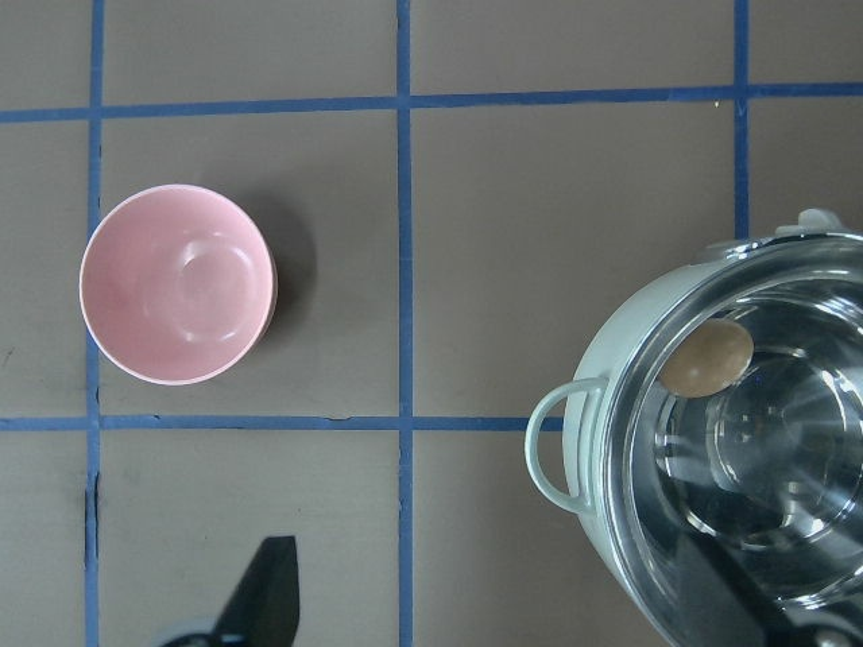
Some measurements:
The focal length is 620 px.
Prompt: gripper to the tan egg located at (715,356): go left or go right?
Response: Right.

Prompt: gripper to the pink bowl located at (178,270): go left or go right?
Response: Left.

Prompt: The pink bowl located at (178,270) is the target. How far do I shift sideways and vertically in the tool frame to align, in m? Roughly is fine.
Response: Left: 0.20 meters, up: 0.07 meters.

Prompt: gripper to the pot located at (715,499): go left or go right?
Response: Right.

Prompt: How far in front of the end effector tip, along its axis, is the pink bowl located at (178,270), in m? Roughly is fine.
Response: About 0.31 meters.

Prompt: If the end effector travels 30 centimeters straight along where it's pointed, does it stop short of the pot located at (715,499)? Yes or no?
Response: No.

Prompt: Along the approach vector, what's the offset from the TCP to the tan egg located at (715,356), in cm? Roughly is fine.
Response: About 21 centimeters.

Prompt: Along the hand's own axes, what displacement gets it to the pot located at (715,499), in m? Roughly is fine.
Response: Right: 0.17 meters, down: 0.08 meters, forward: 0.23 meters.

